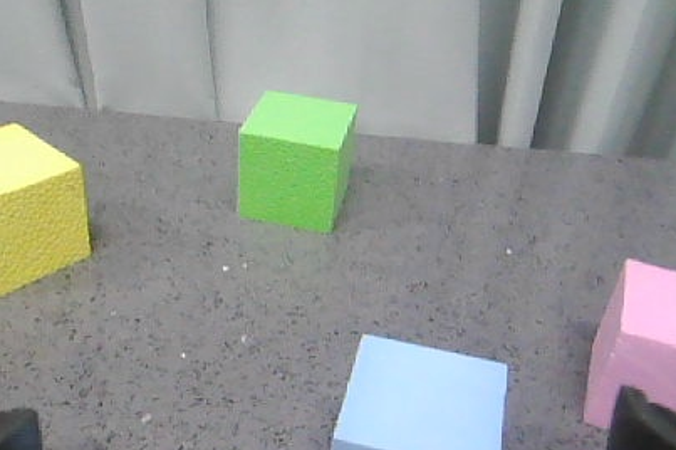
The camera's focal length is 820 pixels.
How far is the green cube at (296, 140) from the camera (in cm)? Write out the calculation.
Actual span: about 8.2 cm
Edge pixels: (282, 223), (305, 96)
Span in the image = sqrt((305 - 282)^2 + (223 - 96)^2) = 129 px
Depth = focal length * actual span / span in the image = 820 * 8.2 / 129 = 52.1 cm
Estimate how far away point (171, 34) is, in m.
0.57
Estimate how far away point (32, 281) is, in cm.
44.8
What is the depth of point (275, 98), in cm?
51.9
